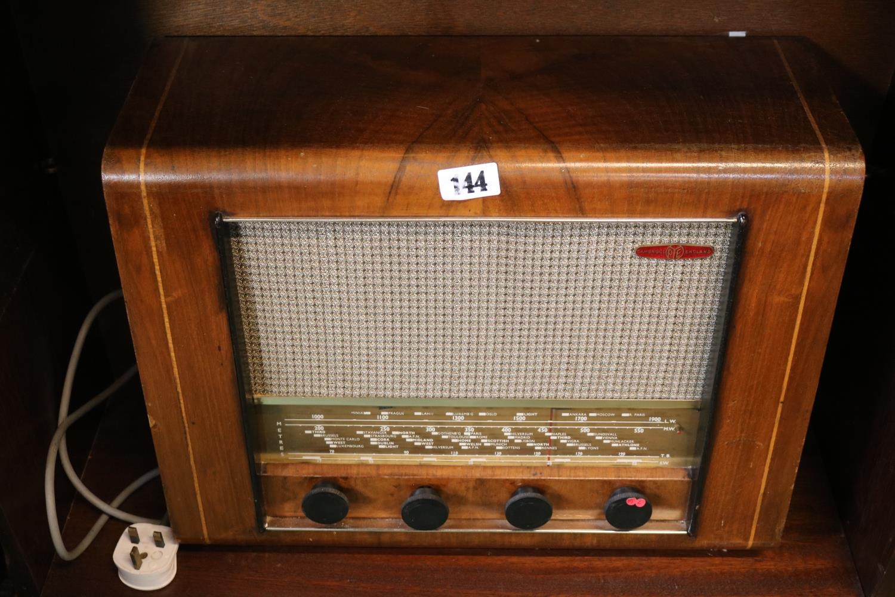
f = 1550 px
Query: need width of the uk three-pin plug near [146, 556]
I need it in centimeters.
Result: about 5.0 cm
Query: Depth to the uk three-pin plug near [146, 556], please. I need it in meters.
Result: about 1.172 m
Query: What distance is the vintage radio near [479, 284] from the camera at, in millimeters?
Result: about 1031 mm
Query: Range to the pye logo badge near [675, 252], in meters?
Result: about 1.013 m
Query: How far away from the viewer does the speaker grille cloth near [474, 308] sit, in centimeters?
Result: about 104.4 cm
